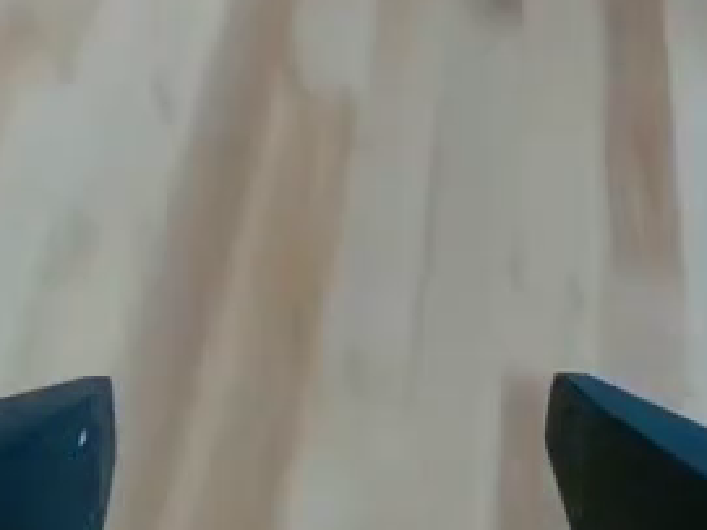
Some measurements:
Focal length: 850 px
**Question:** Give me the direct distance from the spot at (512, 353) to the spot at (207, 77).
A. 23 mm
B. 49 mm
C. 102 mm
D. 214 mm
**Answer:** D. 214 mm

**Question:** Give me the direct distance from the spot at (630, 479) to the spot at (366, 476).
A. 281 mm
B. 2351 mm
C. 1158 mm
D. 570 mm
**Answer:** A. 281 mm

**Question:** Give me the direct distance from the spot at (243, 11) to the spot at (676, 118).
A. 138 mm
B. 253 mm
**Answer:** B. 253 mm

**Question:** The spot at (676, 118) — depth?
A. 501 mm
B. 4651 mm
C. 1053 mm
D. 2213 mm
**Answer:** A. 501 mm

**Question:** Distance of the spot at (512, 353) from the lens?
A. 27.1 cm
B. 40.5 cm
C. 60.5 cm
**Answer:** B. 40.5 cm

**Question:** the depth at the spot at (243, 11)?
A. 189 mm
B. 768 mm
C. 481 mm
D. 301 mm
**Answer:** C. 481 mm

